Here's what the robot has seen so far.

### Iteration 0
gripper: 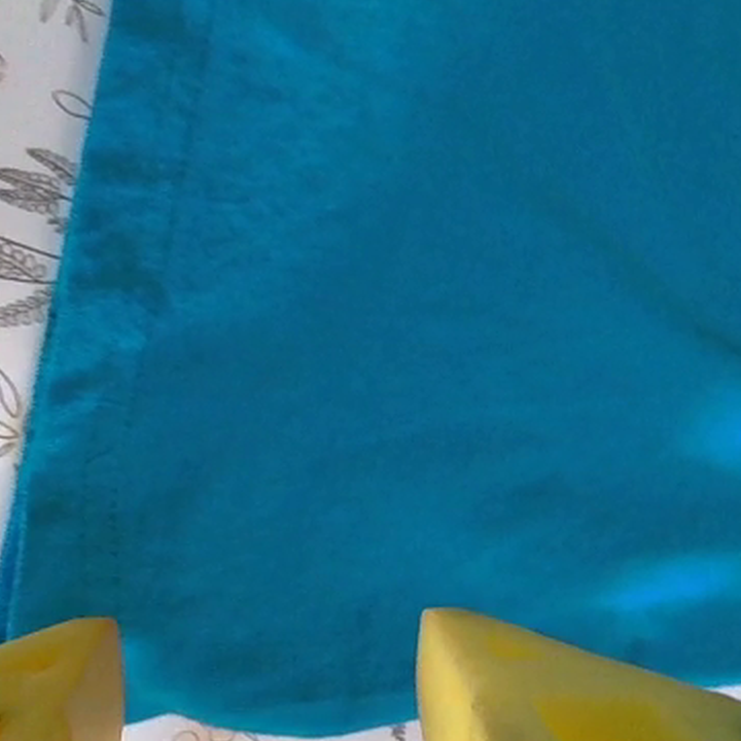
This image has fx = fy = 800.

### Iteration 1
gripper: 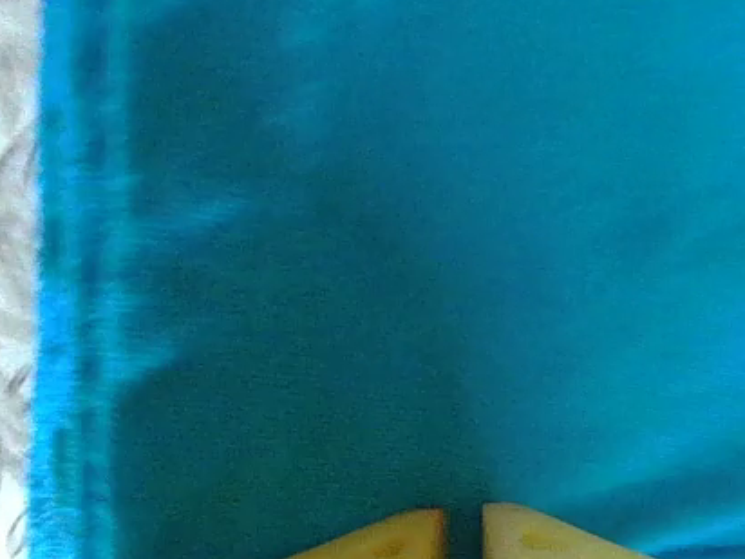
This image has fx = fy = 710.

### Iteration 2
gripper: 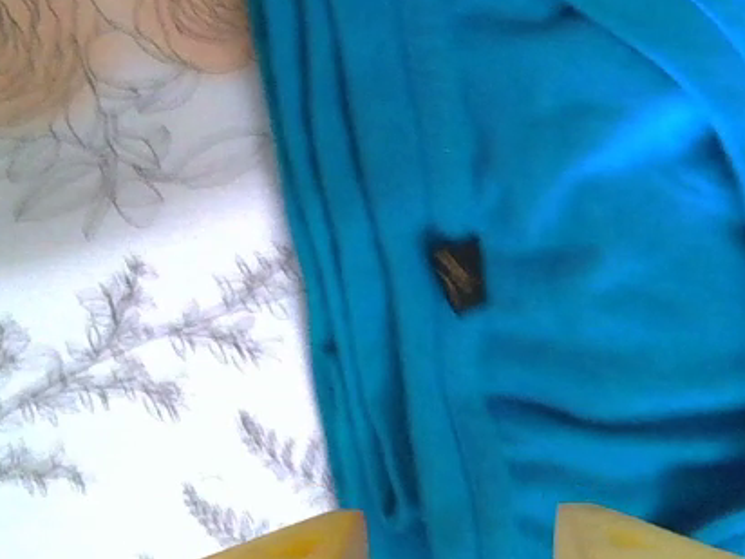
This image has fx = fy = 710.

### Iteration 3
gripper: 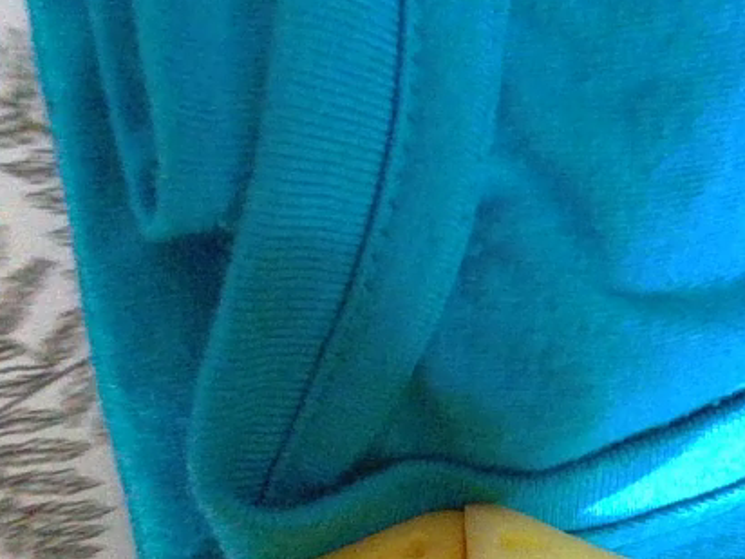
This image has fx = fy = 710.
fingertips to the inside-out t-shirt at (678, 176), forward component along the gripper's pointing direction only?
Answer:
13 mm.
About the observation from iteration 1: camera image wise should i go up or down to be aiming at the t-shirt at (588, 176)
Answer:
Up.
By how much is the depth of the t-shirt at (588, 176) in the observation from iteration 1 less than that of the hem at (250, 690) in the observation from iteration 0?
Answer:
91 mm.
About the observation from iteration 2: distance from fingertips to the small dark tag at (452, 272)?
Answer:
73 mm.
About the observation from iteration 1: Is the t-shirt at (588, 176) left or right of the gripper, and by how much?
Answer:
15 mm right.
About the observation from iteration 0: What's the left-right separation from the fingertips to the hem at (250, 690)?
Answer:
3 mm left.
